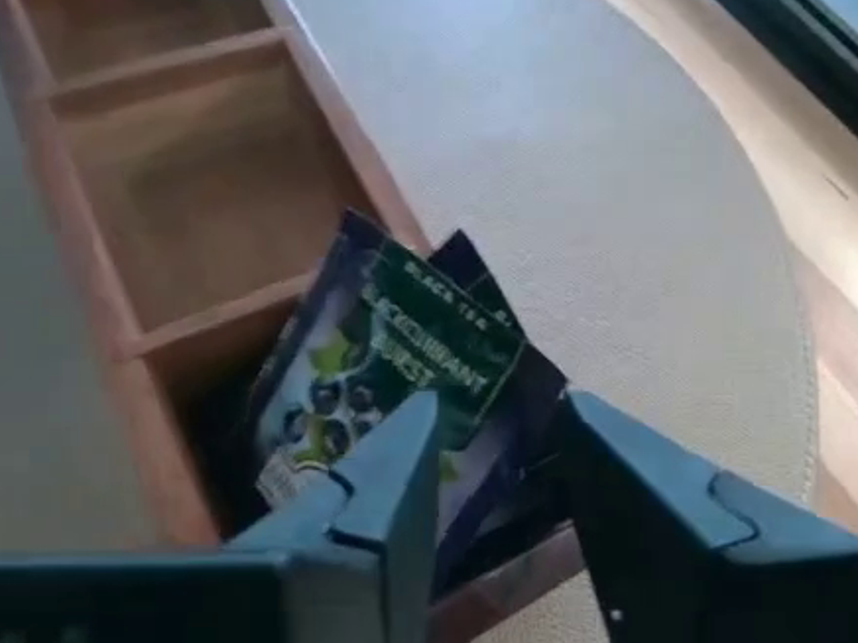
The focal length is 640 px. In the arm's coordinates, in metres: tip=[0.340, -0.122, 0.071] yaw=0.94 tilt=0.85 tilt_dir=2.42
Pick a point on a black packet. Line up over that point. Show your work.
Black packet: pixel (380, 352)
Going straight down, the gripper lands at: (512, 414)
Gap right in the image ≈ -0.024 m
Gap up in the image ≈ 0.015 m
Image right, in the arm's axes = (cos(yaw), sin(yaw)) = (cos(0.94), sin(0.94)) = (0.590, 0.808)
Image up, in the arm's axes = (-sin(yaw), cos(yaw)) = (-0.808, 0.590)
Move = gap right × image right + gap up × image up = -0.024 × (0.590, 0.808) + 0.015 × (-0.808, 0.590) = (-0.026, -0.011) m
Goal = tip + move = (0.340, -0.122) + (-0.026, -0.011) = (0.314, -0.133) m
Length of the move = √((-0.026)² + (-0.011)²) = 0.028 m
Lined up to begin with (within 0.02 m)? 0.028 ≥ 0.02, so no
